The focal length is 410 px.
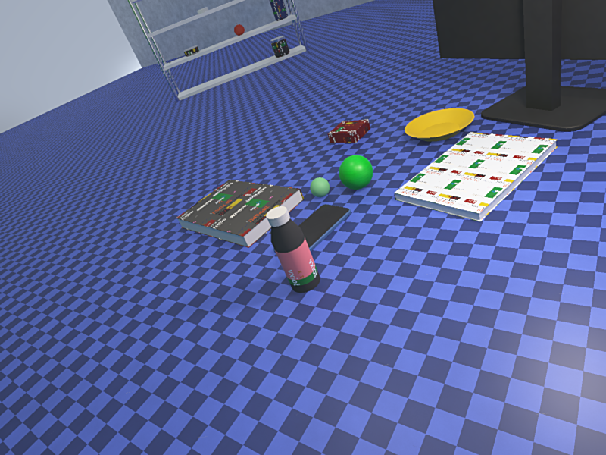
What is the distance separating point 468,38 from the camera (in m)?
0.908

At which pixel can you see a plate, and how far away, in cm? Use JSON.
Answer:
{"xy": [439, 124], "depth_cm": 92.2}

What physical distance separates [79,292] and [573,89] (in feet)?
3.600

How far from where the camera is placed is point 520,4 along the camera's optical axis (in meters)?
0.770

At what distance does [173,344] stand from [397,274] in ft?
1.122

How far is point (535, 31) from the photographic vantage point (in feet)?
2.441

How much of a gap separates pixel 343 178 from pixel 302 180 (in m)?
0.163

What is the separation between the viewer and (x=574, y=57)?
733mm

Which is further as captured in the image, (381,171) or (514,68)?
(514,68)

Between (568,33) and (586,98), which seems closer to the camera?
(568,33)

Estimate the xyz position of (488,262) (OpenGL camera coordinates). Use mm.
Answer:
(245, -45, -534)

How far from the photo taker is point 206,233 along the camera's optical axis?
2.786ft

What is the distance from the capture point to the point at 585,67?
934mm

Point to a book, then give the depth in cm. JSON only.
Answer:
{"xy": [238, 211], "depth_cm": 83.3}

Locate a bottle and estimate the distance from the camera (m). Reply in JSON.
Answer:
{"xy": [292, 251], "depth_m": 0.562}

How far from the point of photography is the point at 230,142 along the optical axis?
1.341 metres

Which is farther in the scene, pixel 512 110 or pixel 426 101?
pixel 426 101

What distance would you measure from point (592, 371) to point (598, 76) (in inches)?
30.15

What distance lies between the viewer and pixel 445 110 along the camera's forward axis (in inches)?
36.69

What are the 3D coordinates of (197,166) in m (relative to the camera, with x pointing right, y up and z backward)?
(-0.324, 0.187, -1.245)

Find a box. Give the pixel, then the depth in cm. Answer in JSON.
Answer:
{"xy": [349, 131], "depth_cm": 100.0}
